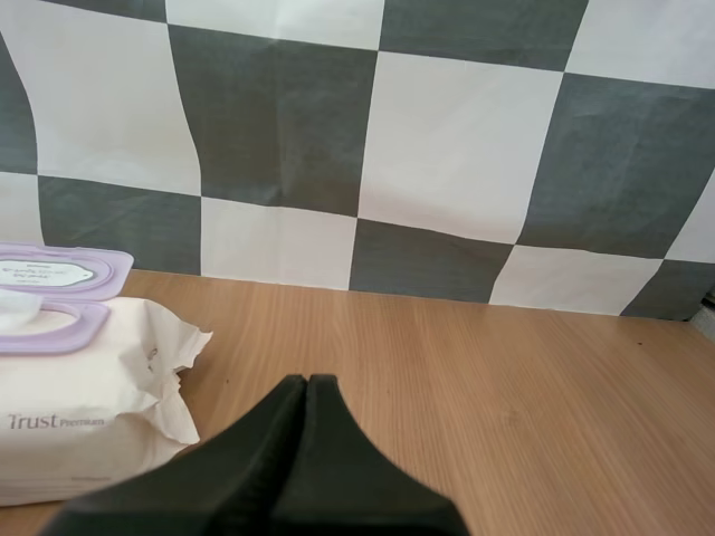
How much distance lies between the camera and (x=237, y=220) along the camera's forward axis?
436 mm

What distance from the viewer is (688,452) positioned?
0.32 metres

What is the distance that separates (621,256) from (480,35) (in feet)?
0.86

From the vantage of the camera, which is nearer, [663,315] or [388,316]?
[388,316]

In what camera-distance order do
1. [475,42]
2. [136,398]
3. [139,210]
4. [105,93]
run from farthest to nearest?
[139,210]
[105,93]
[475,42]
[136,398]

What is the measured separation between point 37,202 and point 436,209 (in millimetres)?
391

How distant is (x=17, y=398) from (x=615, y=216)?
0.47m

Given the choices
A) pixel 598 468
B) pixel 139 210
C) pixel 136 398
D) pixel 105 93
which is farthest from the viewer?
pixel 139 210

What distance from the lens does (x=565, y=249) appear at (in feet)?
1.43

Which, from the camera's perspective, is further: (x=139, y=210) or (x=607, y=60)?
(x=139, y=210)

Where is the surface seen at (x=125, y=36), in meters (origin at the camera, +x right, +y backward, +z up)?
(-0.183, -0.334, 0.184)

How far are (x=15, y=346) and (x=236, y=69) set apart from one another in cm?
24.6

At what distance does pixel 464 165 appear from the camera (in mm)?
390

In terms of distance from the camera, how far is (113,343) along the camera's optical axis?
237mm

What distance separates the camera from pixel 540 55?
348 mm

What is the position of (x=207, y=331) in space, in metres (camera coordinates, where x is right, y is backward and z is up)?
(-0.134, -0.378, -0.051)

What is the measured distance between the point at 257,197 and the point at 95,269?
161mm

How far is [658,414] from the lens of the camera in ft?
1.17

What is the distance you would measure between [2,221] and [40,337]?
0.944 feet

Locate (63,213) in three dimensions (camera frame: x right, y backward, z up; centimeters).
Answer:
(-29.7, -42.9, 5.9)

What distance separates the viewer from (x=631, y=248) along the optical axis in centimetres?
43.4

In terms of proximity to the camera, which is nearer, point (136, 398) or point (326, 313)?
point (136, 398)

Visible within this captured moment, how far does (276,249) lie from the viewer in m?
0.45
